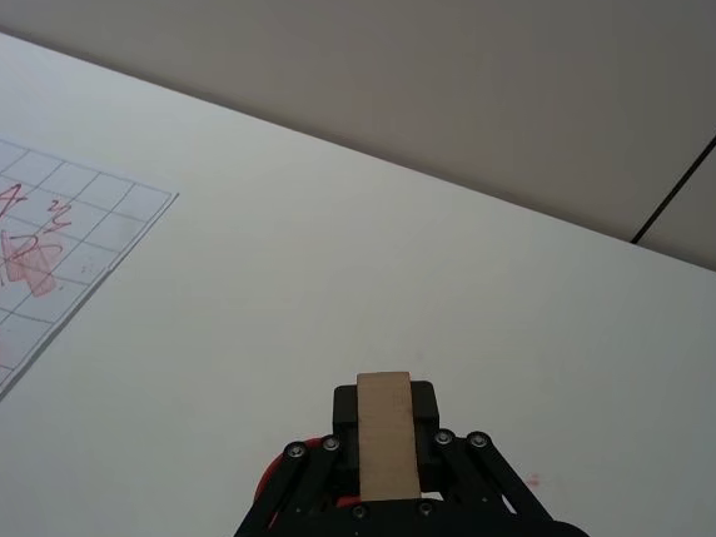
Input: camera to the stamp at (387,434) distance pls
A rough figure will do.
Output: 15 centimeters
Input: camera to point (76,109) distance pls
A rough figure will do.
Output: 39 centimeters
Input: camera to point (369,220) distance pls
A rough figure will do.
Output: 36 centimeters
Input: camera to point (193,333) distance pls
A rough figure will do.
Output: 29 centimeters
Input: camera to point (522,309) distance pls
A rough figure will do.
Output: 33 centimeters
Input: camera to point (404,209) distance pls
A rough figure will do.
Output: 37 centimeters
Input: How far away from the viewer does point (304,361) sit? A rough figure will do.
Output: 29 centimeters
